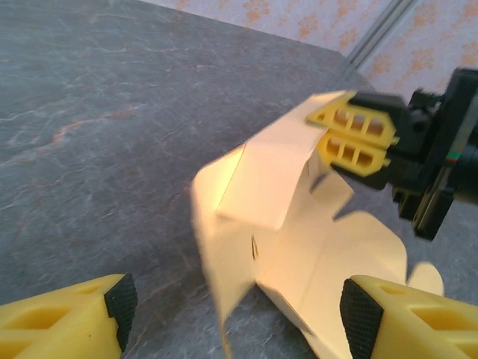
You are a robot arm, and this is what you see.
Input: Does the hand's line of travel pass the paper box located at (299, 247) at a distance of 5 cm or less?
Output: No
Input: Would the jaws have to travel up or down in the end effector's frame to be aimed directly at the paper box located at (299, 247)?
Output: Down
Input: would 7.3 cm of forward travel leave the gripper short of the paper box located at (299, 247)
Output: Yes
